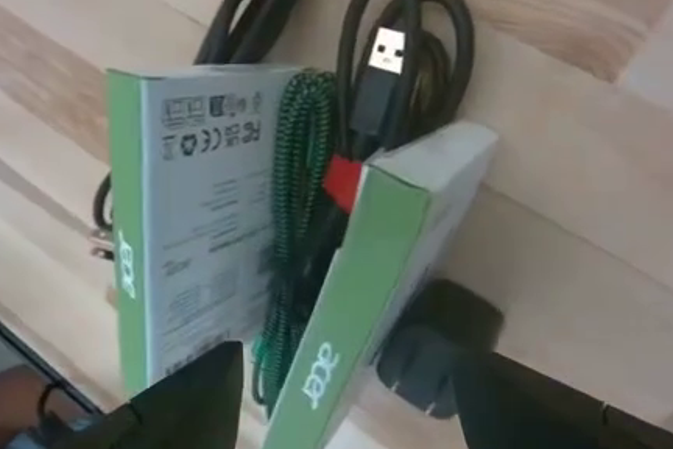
Question: How far from the tips of my gripper is the small black adapter at [440, 351]?
A. 4.6 centimeters
B. 3.3 centimeters
C. 6.6 centimeters
Answer: C. 6.6 centimeters

